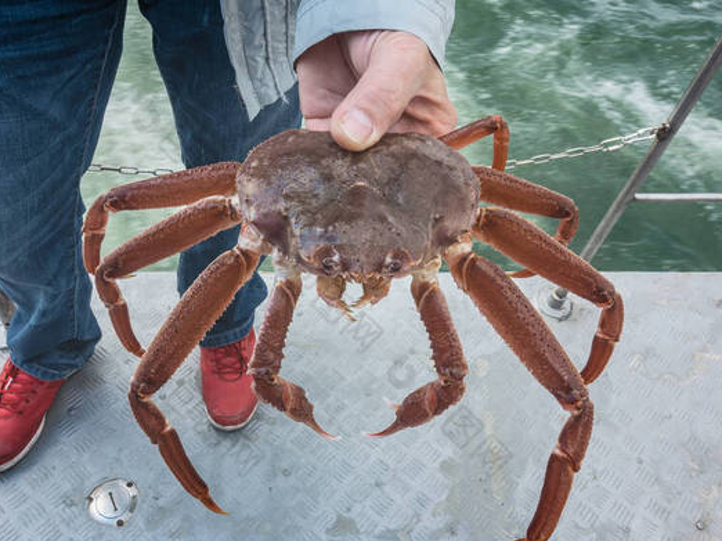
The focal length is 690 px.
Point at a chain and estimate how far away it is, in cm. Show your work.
Position in the image: (511, 165)
Opposite edges: (87, 169), (664, 132)
Apparent size = √((664 - 87)² + (169 - 132)²) = 578 px
True size ≈ 106.1 cm
Depth = focal length × true size / apparent size = 690 × 106.1 / 578 = 126.7 cm
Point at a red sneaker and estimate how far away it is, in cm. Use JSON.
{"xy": [10, 419], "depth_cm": 118.8}
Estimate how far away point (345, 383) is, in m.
1.34
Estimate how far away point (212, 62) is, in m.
0.98
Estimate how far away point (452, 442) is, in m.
1.24
